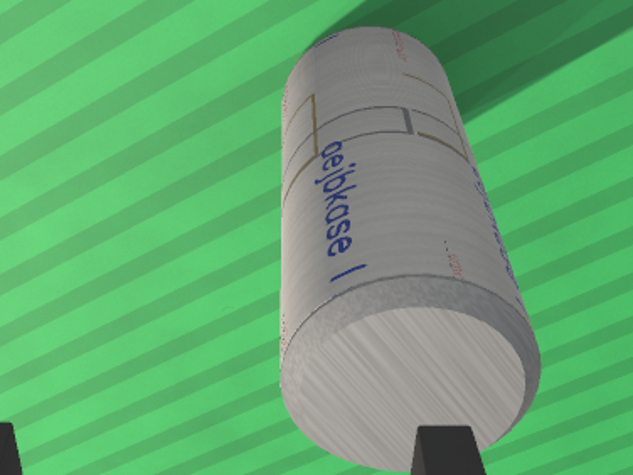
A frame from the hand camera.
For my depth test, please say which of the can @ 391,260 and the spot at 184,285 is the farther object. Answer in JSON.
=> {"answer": "spot at 184,285"}
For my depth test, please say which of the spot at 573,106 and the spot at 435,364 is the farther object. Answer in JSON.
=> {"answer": "spot at 573,106"}
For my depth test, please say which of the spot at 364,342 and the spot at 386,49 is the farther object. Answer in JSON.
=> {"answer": "spot at 386,49"}
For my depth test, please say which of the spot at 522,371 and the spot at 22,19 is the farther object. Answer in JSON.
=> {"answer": "spot at 22,19"}
